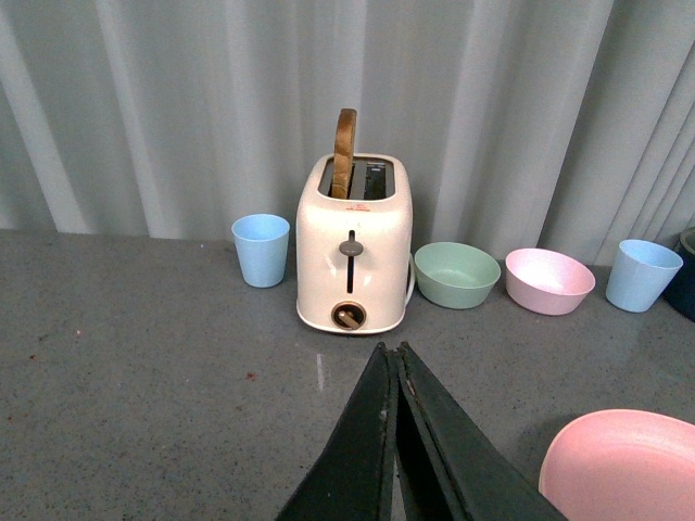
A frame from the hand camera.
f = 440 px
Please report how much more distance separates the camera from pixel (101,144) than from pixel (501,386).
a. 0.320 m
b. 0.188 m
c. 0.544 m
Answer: b. 0.188 m
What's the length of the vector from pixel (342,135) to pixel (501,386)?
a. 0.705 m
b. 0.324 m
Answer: b. 0.324 m
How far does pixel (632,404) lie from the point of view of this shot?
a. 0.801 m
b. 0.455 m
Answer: b. 0.455 m
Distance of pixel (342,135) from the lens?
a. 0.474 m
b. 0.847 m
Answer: a. 0.474 m
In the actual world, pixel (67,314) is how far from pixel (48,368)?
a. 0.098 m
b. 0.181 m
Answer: a. 0.098 m
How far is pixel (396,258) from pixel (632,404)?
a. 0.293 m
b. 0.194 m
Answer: a. 0.293 m
